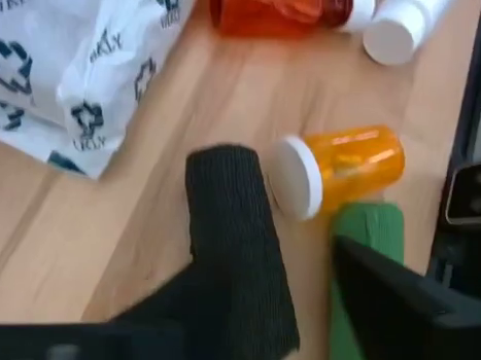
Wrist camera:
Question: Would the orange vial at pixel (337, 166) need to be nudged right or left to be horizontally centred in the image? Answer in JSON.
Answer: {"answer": "left"}

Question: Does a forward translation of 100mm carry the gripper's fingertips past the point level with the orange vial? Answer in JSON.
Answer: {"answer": true}

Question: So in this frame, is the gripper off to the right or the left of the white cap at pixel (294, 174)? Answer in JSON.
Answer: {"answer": "left"}

